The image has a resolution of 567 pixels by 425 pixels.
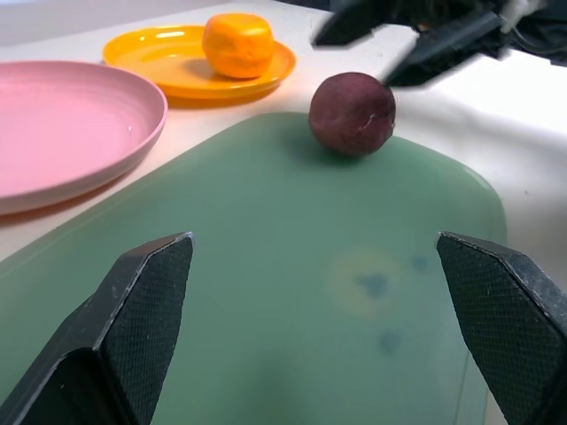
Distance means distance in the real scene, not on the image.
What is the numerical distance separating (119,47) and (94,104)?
11.9cm

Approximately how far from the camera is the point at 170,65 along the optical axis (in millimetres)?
379

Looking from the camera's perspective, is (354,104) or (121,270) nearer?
(121,270)

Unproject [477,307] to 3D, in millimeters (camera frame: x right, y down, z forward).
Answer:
(45, 22, 81)

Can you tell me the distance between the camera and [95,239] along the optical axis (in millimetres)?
185

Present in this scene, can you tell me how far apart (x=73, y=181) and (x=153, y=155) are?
0.070 meters

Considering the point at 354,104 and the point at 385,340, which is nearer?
the point at 385,340

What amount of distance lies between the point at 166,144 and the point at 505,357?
0.816 ft

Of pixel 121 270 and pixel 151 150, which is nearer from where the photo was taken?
pixel 121 270

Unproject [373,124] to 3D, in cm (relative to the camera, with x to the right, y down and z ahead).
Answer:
(5.9, -5.9, 23.1)

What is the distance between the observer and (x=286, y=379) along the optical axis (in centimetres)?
13.4

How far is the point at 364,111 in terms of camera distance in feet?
0.746

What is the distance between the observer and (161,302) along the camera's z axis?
7.8 cm

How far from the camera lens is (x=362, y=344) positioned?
150 millimetres

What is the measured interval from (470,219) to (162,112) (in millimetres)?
225

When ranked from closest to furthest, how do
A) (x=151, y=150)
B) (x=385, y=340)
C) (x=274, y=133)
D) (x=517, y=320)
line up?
(x=517, y=320) → (x=385, y=340) → (x=151, y=150) → (x=274, y=133)

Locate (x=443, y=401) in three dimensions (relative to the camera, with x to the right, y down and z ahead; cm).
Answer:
(6.1, 7.2, 13.2)

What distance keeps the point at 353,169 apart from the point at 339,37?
0.096 metres

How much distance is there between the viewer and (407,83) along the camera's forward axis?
206 millimetres

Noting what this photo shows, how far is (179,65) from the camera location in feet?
1.250

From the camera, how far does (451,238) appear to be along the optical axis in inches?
3.72

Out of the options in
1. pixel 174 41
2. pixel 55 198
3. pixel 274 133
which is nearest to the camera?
pixel 55 198

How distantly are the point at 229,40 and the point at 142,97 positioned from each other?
0.332 ft
